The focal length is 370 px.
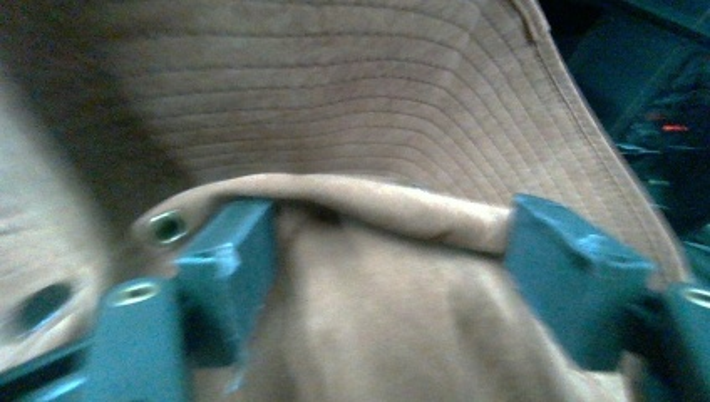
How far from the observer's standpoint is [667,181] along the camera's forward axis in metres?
1.552

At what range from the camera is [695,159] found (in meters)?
1.410

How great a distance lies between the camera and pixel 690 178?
1428 millimetres
